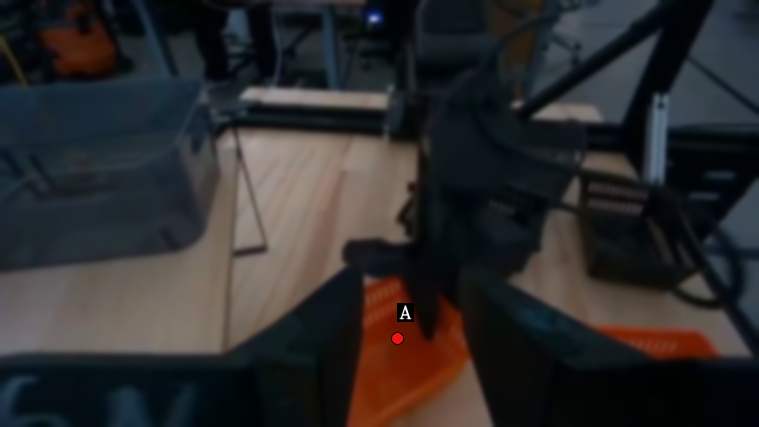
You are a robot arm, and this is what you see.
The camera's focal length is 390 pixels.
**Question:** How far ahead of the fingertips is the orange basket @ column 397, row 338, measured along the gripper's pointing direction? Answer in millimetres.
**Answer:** 228mm

